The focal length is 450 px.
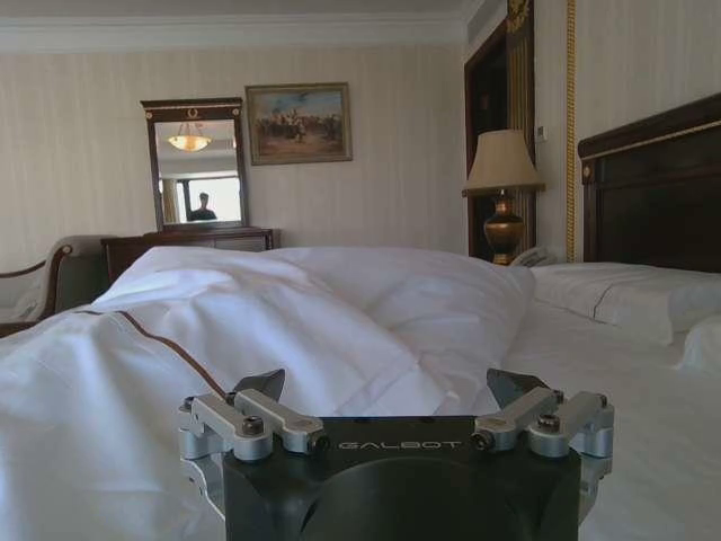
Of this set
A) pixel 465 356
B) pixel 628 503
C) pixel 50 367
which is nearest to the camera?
pixel 50 367

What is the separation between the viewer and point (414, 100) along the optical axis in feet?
11.754

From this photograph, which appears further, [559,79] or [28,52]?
[28,52]

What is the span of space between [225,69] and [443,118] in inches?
69.23

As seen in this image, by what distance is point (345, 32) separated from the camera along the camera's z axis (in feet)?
11.407

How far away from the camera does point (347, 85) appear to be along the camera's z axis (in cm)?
352.1

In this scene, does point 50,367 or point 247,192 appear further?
point 247,192

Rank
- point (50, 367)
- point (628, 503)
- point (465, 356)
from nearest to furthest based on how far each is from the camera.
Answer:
1. point (50, 367)
2. point (628, 503)
3. point (465, 356)

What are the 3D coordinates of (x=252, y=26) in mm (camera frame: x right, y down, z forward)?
(-847, -1936, 3410)

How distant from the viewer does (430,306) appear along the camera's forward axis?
724mm

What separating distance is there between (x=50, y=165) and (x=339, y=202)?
2242 mm

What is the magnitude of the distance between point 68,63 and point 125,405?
13.261ft

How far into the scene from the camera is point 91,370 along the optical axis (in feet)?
1.028

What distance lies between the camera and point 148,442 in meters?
0.264

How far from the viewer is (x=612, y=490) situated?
0.487 m

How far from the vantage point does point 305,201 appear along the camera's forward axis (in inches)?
141.55

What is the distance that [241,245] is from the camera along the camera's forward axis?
314.6 centimetres

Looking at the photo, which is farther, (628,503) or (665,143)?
(665,143)

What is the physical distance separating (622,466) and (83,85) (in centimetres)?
408.4

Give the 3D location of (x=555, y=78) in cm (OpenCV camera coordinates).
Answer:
(97.6, -100.4, 223.1)

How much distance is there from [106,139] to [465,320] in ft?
11.834

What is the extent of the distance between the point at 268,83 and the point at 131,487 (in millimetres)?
3672

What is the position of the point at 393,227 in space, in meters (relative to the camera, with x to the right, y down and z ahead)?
(0.257, -0.412, 3.680)
